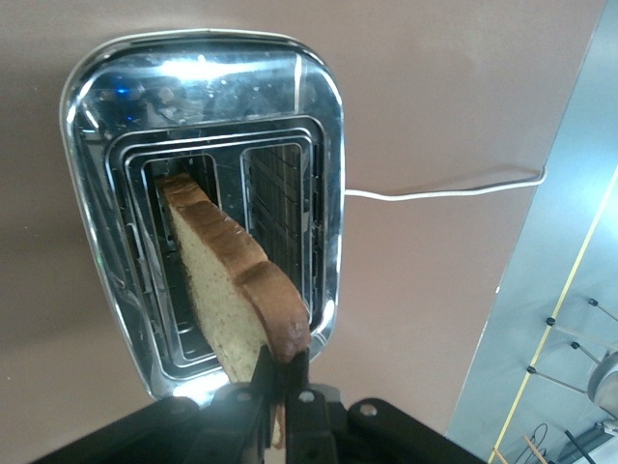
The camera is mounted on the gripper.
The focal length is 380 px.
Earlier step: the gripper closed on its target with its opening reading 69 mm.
For this photo, is the spot at (x=460, y=161) or the toaster at pixel (x=319, y=155) closer to the camera?
Answer:
the toaster at pixel (x=319, y=155)
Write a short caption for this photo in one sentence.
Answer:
A robot gripper holds a slice of bread in a slot of a shiny toaster.
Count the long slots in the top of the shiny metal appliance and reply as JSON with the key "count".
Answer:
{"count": 2}
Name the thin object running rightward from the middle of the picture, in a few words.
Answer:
A white power cord
Not the pixel distance, the real one: how far is the bread at pixel (x=227, y=289) from the toaster at pixel (x=319, y=155)?
Answer:
11.2 cm
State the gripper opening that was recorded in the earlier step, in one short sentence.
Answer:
The gripper opening was recorded as 69 mm.
